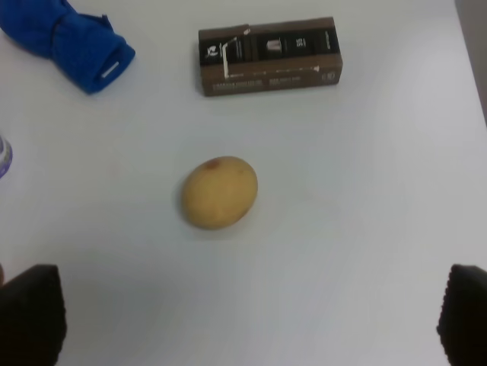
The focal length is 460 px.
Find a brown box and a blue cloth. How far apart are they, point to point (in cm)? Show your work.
Brown box: pixel (270, 55), depth ≈ 47.4 cm
Blue cloth: pixel (68, 34), depth ≈ 48.5 cm
Difference across the image ≈ 21.2 cm
Depth difference = 48.5 - 47.4 = 1.1 cm
Straight-line distance = sqrt(difference across the image^2 + depth difference^2) = sqrt(21.2^2 + 1.1^2) = 21.2 cm
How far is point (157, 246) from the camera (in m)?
0.436
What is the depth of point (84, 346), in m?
0.403
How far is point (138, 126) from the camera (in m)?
0.493
